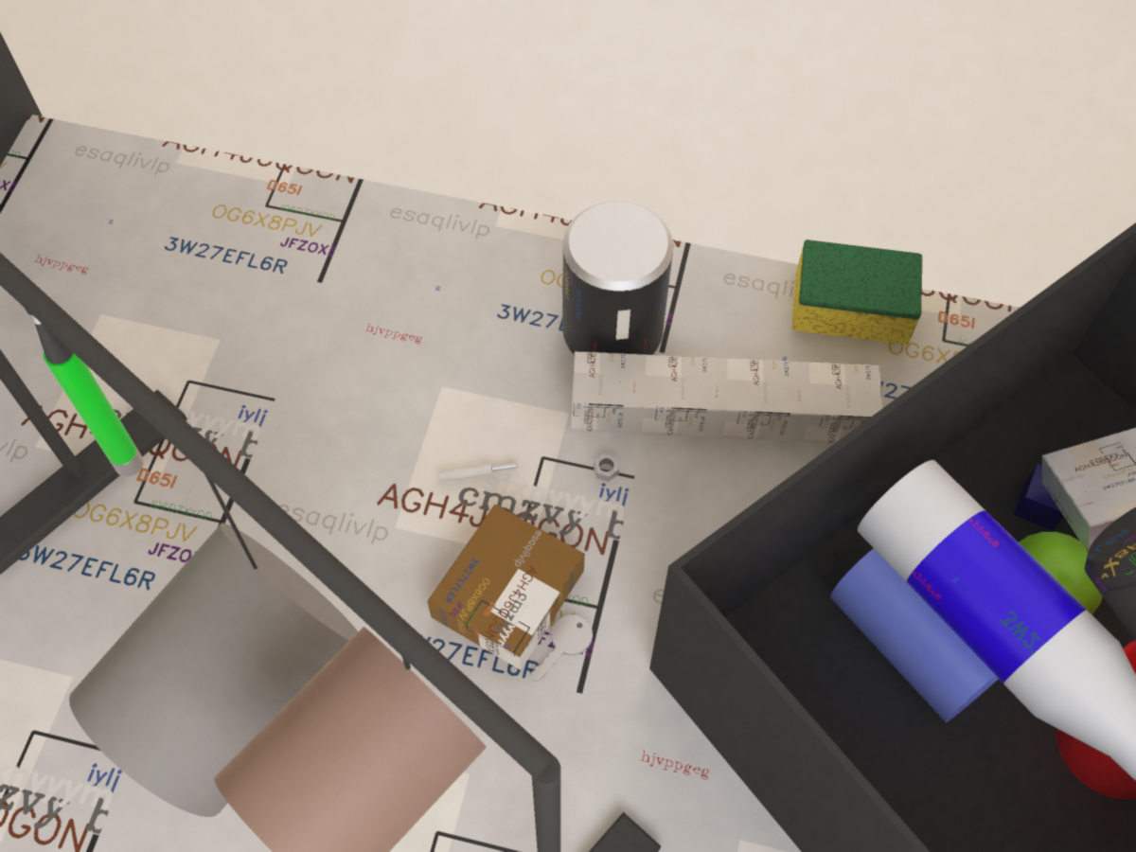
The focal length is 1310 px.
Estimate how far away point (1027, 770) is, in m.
0.811
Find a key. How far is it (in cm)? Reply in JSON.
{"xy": [565, 642], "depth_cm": 85.0}
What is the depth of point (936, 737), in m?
0.821
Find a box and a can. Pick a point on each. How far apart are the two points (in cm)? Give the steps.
Box: pixel (721, 397), depth: about 89.8 cm
Can: pixel (615, 279), depth: about 85.8 cm
Difference across the image: about 10.6 cm
Depth difference = 89.8 - 85.8 = 4.0 cm
Total distance = sqrt(difference across the image^2 + depth difference^2) = sqrt(10.6^2 + 4.0^2) = 11.3 cm
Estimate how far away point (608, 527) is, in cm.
89.3
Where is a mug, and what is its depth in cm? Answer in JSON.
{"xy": [207, 669], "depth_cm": 58.6}
